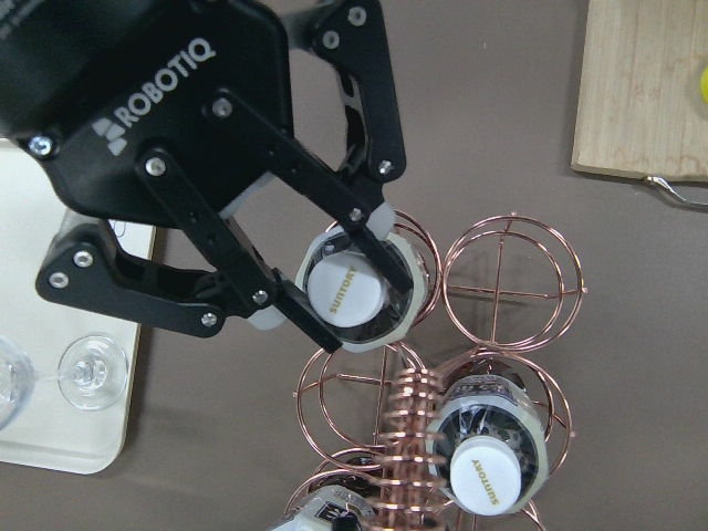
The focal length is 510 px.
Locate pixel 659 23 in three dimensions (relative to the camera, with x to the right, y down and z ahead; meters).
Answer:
(0.268, -0.215, 0.449)

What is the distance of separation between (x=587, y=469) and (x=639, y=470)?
0.041 meters

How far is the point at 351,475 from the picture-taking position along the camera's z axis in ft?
1.336

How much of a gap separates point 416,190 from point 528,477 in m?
0.270

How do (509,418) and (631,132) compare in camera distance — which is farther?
(631,132)

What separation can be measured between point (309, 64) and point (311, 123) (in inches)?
2.35

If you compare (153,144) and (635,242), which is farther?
(635,242)

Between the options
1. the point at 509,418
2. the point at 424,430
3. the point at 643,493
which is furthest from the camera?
the point at 643,493

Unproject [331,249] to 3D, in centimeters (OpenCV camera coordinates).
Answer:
(-0.9, -0.8, 20.4)

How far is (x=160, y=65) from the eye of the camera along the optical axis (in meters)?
0.134

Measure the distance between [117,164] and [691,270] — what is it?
45.7 centimetres

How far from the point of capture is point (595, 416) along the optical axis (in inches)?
16.83

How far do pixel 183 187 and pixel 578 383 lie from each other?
38.8cm

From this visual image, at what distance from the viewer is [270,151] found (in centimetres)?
15.5

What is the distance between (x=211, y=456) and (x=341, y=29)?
1.340 feet

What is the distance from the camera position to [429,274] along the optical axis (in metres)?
0.459

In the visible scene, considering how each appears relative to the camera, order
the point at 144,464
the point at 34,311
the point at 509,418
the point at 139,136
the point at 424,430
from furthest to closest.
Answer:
the point at 34,311
the point at 144,464
the point at 424,430
the point at 509,418
the point at 139,136

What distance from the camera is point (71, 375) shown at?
0.481m

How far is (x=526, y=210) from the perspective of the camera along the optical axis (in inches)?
17.95

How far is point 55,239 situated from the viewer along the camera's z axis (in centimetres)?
15.9

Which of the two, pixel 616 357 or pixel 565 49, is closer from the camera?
pixel 616 357

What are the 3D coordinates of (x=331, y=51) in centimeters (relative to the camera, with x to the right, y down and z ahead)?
(-0.7, -6.5, 15.4)

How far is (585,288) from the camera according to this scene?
441mm
